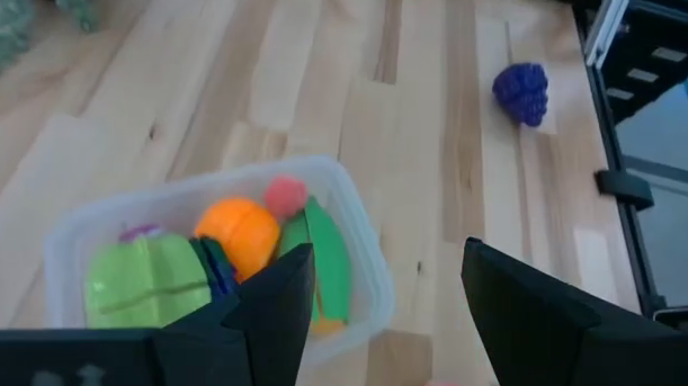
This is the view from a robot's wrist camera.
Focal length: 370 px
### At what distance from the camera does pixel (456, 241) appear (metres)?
0.297 m

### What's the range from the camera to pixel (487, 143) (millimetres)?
347 mm

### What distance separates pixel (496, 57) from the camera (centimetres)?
40.4 cm

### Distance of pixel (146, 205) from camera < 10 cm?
no

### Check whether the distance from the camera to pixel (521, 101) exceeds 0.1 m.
yes

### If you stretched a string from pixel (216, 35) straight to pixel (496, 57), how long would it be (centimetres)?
29.6 cm

